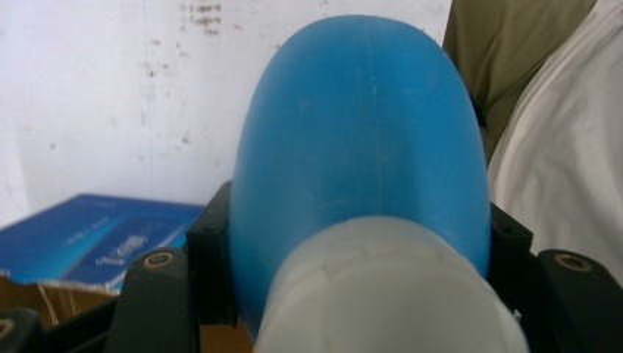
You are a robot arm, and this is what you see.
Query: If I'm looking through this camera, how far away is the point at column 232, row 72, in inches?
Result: 13.4
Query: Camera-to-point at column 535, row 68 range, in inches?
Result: 16.7
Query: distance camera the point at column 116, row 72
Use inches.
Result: 13.5
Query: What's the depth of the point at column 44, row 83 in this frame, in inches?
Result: 13.7
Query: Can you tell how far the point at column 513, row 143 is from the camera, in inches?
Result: 16.8
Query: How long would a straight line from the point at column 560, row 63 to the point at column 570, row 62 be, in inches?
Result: 0.5
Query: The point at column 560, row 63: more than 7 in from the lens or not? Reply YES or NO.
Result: YES
